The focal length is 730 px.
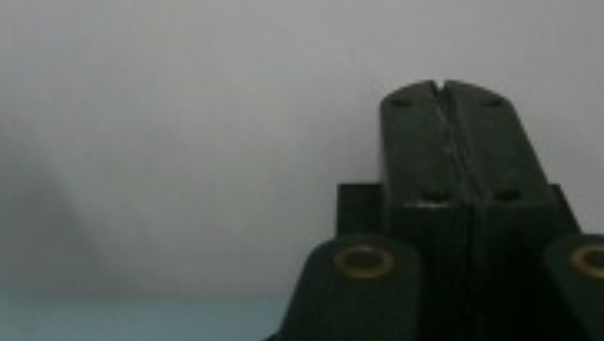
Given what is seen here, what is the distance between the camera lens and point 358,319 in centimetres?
6.4

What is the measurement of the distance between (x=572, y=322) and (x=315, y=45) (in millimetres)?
73

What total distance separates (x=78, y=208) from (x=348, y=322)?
66 millimetres

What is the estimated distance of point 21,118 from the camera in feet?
0.395

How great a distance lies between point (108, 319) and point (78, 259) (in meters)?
0.016

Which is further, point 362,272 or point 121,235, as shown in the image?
point 121,235

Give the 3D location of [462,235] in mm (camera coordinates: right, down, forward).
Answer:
(17, 7, 76)

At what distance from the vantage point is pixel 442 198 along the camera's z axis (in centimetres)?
7.6

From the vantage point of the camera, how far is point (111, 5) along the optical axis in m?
0.125

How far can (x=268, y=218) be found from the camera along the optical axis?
117 millimetres

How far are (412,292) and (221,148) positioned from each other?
60mm

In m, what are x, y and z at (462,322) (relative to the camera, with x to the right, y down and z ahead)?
(0.017, 0.016, 0.079)

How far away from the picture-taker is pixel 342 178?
0.388 ft

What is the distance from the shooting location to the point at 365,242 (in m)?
0.075

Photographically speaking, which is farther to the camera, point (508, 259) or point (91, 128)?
point (91, 128)

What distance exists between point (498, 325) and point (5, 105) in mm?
85

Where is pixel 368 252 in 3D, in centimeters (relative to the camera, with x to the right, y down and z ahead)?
(0.7, 0.8, 7.3)

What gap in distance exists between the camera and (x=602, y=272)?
6.8 centimetres

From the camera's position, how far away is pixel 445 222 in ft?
0.249
